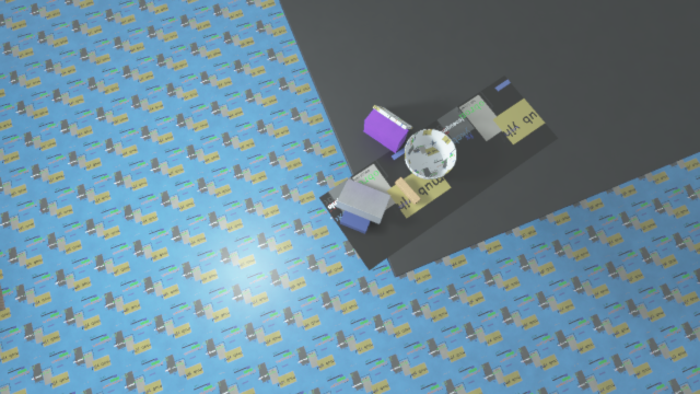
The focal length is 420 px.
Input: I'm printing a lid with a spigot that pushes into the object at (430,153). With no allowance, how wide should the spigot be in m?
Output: 0.131 m
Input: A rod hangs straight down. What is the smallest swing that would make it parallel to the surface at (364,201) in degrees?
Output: 62 degrees
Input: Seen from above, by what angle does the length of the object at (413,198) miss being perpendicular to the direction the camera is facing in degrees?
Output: 50 degrees
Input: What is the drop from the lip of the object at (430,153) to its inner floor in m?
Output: 0.063 m
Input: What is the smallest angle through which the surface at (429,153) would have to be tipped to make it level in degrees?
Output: 0 degrees
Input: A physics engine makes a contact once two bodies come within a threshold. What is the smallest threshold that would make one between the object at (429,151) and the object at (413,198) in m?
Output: 0.029 m
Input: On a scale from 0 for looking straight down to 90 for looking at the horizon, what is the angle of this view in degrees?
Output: 14 degrees
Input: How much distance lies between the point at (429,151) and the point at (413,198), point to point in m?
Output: 0.147 m
